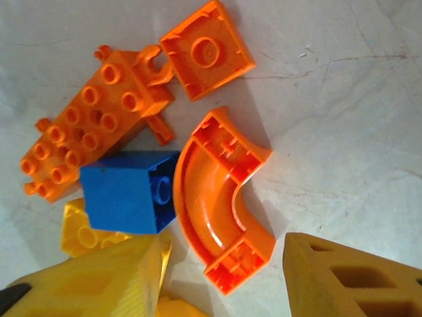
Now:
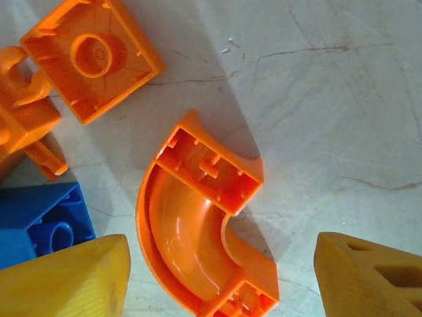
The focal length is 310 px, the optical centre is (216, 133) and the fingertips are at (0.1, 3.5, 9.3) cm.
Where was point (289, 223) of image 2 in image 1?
[344, 203]
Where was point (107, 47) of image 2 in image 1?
[216, 47]
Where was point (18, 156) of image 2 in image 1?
[143, 124]
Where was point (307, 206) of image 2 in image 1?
[362, 190]
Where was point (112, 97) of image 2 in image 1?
[213, 84]
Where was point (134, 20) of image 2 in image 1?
[237, 29]
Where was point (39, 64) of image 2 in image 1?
[169, 57]
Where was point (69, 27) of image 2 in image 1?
[192, 33]
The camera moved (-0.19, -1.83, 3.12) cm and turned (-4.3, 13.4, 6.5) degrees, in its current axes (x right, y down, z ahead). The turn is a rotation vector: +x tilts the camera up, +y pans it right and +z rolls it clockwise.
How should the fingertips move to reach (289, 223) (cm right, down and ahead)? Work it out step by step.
Match in image 1: (344, 203)
Lens distortion: small
Without the rotation = (344, 203) rotated by (4.3, -13.4, -6.5) degrees = (270, 165)
Disparity in y = 165 - 223 = -58 px
Pixels from centre = 165 - 133 = 32 px
Depth = (focal length × move down - pixels from centre × move ahead) / disparity = (310 × (-1.83) - 32 × 3.12) / (-58) = (-567.3 - 99.84) / (-58) = -667.14 / (-58) = 11.5 cm
Right of the camera = (x - centre x) × depth / focal length = (289 - 216) × 11.5 / 310 = 2.7 cm
Down from the camera = (y - centre y) × depth / focal length = (223 - 133) × 11.5 / 310 = 3.3 cm
Offset = (right, down, depth) - fingertips = (2.7, 3.3, 11.5) - (0.1, 3.5, 9.3) = (2.6, -0.2, 2.2) cm
Between the fingers? no
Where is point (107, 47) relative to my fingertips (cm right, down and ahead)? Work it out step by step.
Match in image 1: (216, 47)
Lens distortion: small
Without the rotation = (216, 47) rotated by (4.3, -13.4, -6.5) degrees = (129, 23)
Disparity in y = 23 - 47 = -24 px
Pixels from centre = 23 - 133 = -110 px
Depth = (focal length × move down - pixels from centre × move ahead) / disparity = (310 × (-1.83) - (-110) × 3.12) / (-24) = (-567.3 - (-343.2)) / (-24) = -224.1 / (-24) = 9.3 cm
Right of the camera = (x - centre x) × depth / focal length = (107 - 216) × 9.3 / 310 = -3.3 cm
Down from the camera = (y - centre y) × depth / focal length = (47 - 133) × 9.3 / 310 = -2.6 cm
Offset = (right, down, depth) - fingertips = (-3.3, -2.6, 9.3) - (0.1, 3.5, 9.3) = (-3.4, -6.1, 0.0) cm
Between the fingers? no
